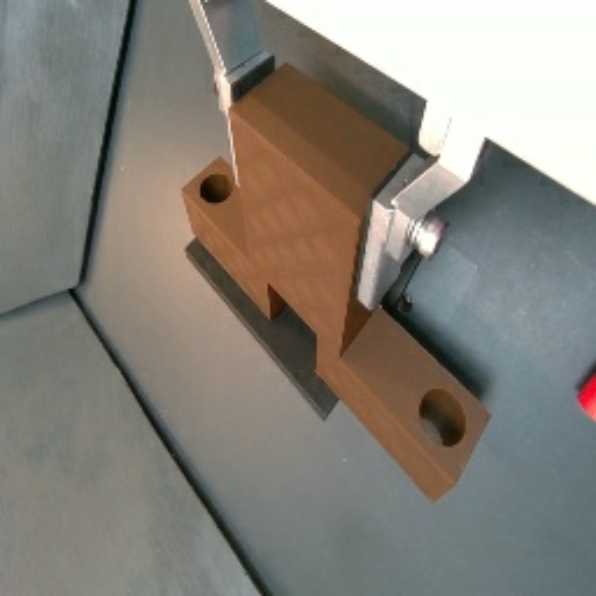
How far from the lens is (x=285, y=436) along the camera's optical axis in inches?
10.03

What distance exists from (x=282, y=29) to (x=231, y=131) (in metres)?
0.12

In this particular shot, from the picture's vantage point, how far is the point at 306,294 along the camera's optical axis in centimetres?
15.4

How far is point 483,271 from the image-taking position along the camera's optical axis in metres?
0.18

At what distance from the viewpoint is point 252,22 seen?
0.437 feet

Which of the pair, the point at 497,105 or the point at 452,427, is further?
the point at 452,427

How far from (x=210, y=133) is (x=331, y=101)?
0.497 ft

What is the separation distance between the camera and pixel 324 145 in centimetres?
12.0

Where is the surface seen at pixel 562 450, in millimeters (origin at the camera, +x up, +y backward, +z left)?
(-54, -168, -127)

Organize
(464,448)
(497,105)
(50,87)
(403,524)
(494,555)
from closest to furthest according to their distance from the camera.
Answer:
(497,105) < (464,448) < (494,555) < (403,524) < (50,87)

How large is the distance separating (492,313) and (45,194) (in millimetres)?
363

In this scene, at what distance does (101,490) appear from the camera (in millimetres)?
307

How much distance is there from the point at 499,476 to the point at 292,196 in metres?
0.15

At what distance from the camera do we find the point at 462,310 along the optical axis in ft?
0.61

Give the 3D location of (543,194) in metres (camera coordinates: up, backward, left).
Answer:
(0.035, -0.161, -0.113)

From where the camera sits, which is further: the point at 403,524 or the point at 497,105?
the point at 403,524

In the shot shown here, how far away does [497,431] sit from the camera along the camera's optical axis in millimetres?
182

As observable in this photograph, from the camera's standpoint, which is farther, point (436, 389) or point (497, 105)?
point (436, 389)

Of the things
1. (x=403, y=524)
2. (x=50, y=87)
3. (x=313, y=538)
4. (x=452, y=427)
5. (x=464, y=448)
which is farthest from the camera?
(x=50, y=87)

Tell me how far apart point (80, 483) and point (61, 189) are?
0.643 feet

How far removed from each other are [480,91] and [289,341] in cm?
15.3

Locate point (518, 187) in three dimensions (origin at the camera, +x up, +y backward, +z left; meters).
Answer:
(0.038, -0.166, -0.105)

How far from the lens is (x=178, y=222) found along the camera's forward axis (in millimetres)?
288
